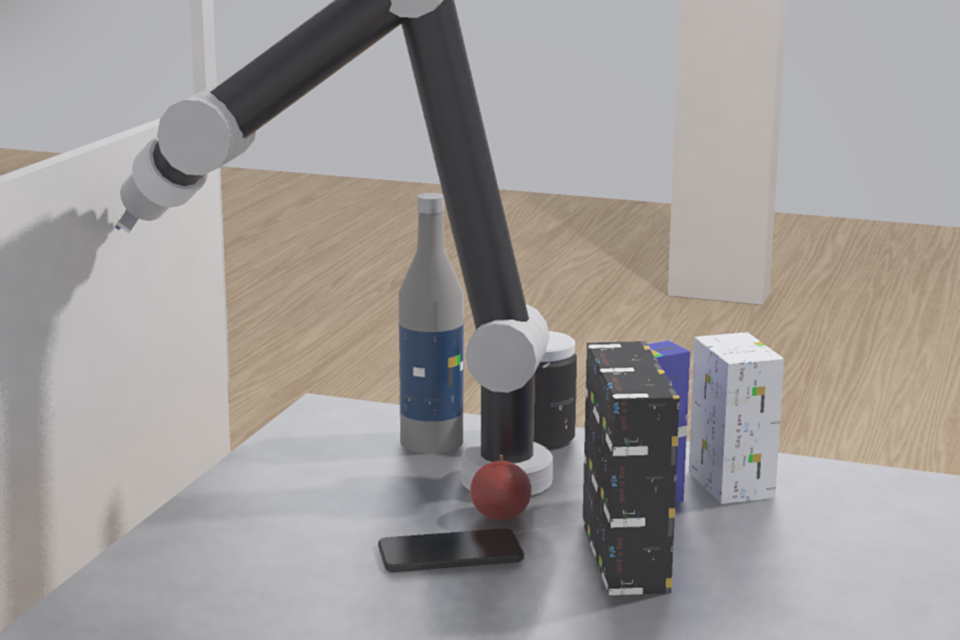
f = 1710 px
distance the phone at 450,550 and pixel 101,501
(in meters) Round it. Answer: approximately 0.5 meters
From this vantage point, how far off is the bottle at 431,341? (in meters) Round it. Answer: approximately 2.0 meters
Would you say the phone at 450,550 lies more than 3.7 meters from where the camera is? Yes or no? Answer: no
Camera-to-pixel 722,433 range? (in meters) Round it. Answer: approximately 1.9 meters
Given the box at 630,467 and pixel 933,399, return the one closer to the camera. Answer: the box at 630,467
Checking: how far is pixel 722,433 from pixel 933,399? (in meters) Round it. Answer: approximately 2.8 meters
